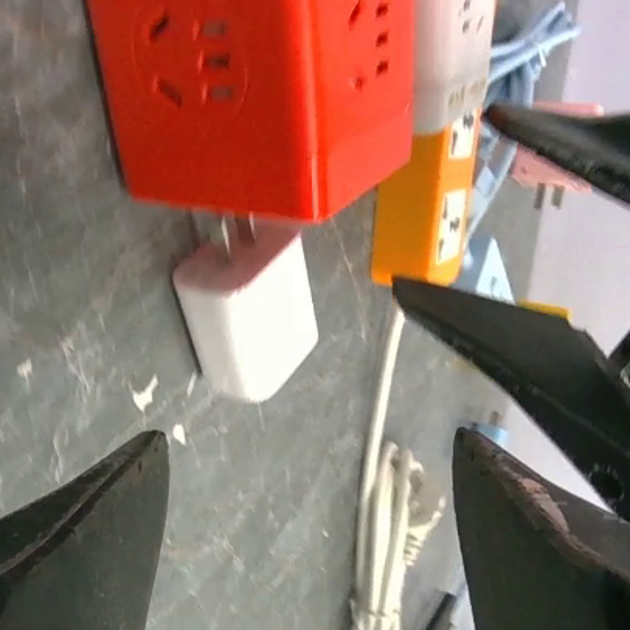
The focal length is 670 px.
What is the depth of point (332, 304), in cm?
30.4
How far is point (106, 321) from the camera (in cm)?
18.2
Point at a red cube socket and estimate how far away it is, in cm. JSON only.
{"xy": [258, 73], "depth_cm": 13.9}
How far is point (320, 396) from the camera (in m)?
0.314
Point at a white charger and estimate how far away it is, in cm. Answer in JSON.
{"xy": [239, 280], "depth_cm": 19.5}
